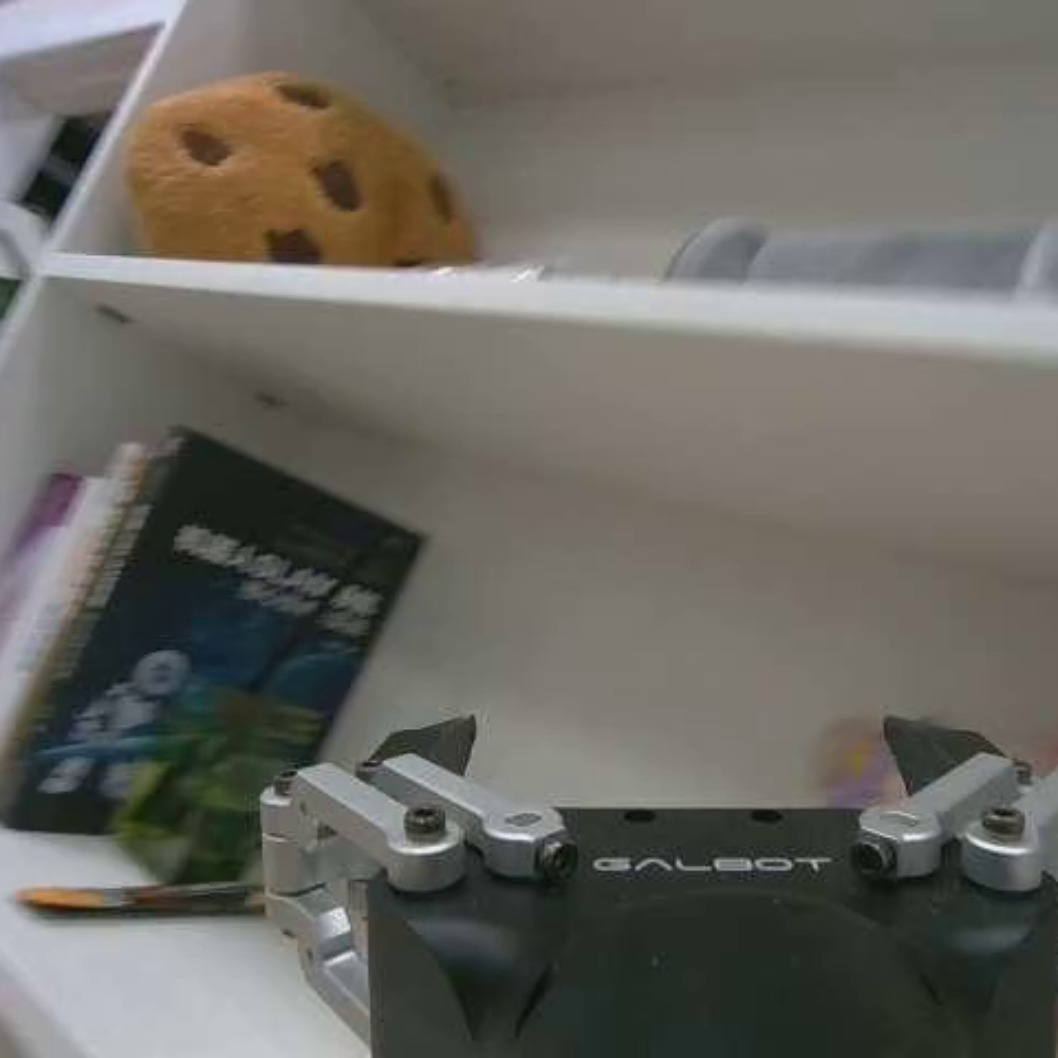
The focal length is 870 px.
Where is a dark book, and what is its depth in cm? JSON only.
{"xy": [221, 640], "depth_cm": 57.4}
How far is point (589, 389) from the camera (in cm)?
39.8
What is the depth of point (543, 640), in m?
0.577
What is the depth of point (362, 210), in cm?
61.3
